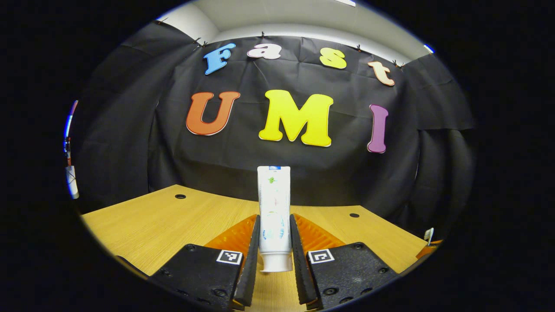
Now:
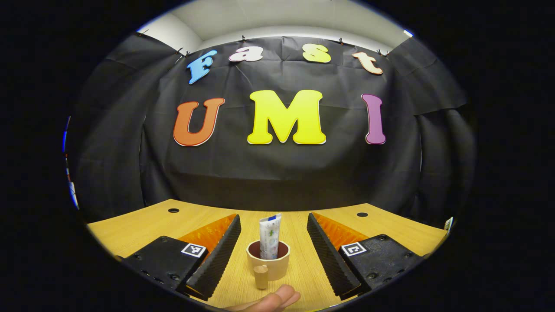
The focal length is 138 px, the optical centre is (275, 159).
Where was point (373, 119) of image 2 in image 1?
[377, 129]
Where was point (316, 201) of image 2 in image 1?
[314, 198]
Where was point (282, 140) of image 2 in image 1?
[291, 139]
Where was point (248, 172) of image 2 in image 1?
[256, 165]
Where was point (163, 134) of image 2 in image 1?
[175, 121]
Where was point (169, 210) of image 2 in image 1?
[175, 196]
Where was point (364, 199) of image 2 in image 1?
[358, 202]
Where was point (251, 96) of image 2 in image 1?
[266, 94]
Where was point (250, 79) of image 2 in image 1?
[267, 77]
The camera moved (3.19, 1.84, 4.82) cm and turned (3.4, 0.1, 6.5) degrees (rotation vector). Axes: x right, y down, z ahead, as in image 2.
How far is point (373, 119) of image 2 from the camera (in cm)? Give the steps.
Same point in image 1: (377, 129)
Lens distortion: too large to triangulate
Estimated depth ~ 55.4 cm
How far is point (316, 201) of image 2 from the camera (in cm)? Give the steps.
Same point in image 1: (314, 198)
Lens distortion: too large to triangulate
Estimated depth ~ 56.9 cm
